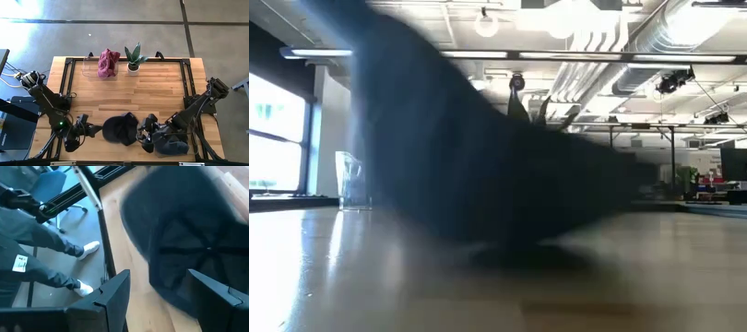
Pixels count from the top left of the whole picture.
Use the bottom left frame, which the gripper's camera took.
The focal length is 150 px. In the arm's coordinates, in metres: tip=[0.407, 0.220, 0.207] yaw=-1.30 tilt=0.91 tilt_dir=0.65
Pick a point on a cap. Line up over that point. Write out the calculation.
Cap: pixel (199, 235)
Spot straight below the gripper: (200, 305)
Offset right in the picture: about 0.020 m
Offset up in the picture: about 0.142 m
Picture right, in the arm's axes = (cos(yaw), sin(yaw)) = (cos(-1.30), sin(-1.30)) = (0.267, -0.964)
Picture up, in the arm's axes = (-sin(yaw), cos(yaw)) = (0.964, 0.267)
Move = offset right * picture right + offset up * picture up = 0.020 * (0.267, -0.964) + 0.142 * (0.964, 0.267) = (0.142, 0.019) m
Target = tip + move = (0.407, 0.220) + (0.142, 0.019) = (0.549, 0.239) m
Distance to move = sqrt(0.142^2 + 0.019^2) = 0.143 m
Already lined up (within 0.02 m)? 0.143 >= 0.02, so no
